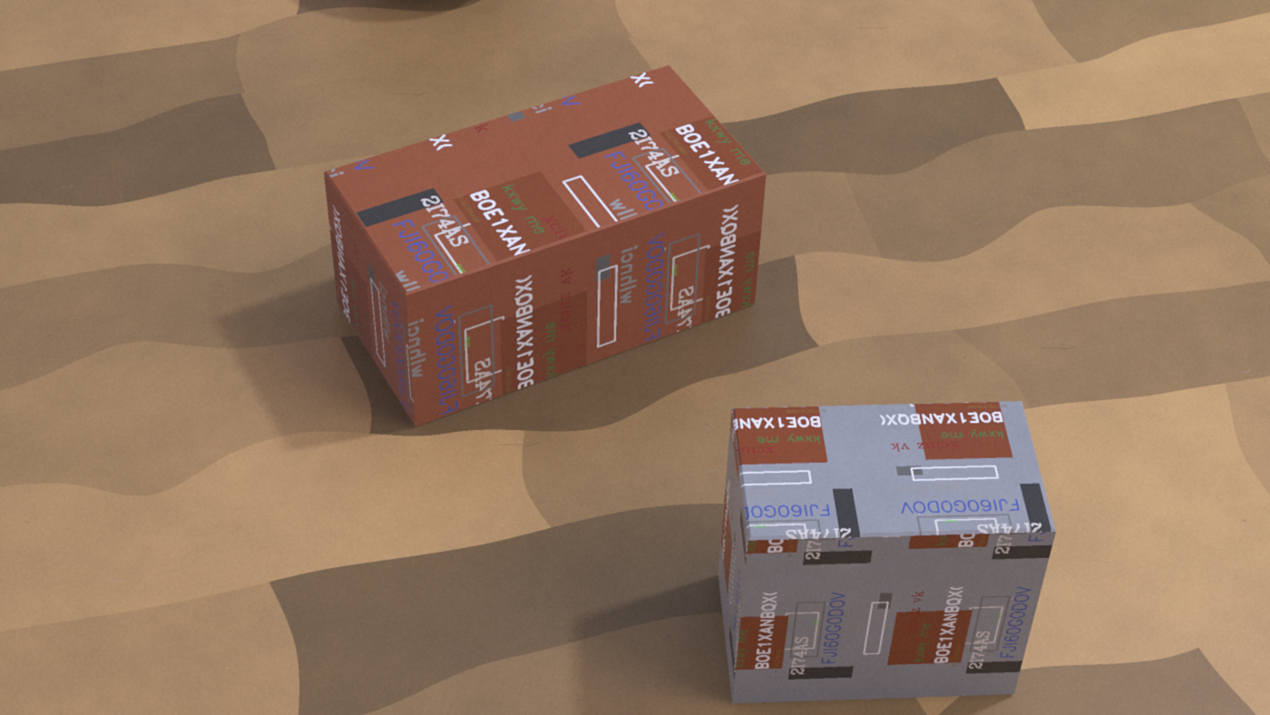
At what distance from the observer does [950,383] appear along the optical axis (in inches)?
29.50

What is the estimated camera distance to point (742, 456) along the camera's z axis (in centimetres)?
61.3

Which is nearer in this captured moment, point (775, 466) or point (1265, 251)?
point (775, 466)

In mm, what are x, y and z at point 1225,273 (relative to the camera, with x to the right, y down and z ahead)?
(225, -32, 795)

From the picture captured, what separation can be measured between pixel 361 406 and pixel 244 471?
4.8cm

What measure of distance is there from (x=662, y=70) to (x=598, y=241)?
0.302 ft

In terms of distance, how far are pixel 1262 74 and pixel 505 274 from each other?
1.221ft

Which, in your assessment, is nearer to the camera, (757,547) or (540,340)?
(757,547)

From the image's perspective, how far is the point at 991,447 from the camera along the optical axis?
2.028 feet

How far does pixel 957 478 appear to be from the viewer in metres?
0.609

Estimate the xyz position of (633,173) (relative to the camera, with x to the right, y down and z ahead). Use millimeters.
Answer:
(0, -64, 728)

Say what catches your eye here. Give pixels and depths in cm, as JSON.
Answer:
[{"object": "box", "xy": [543, 240], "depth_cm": 70.2}]

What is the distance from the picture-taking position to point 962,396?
74.5 centimetres

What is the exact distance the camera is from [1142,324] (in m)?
0.774

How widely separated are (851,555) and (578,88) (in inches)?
12.88

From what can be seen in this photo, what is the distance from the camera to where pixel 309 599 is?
673 millimetres

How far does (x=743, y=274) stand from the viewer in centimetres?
76.1

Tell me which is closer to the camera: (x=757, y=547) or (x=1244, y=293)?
(x=757, y=547)
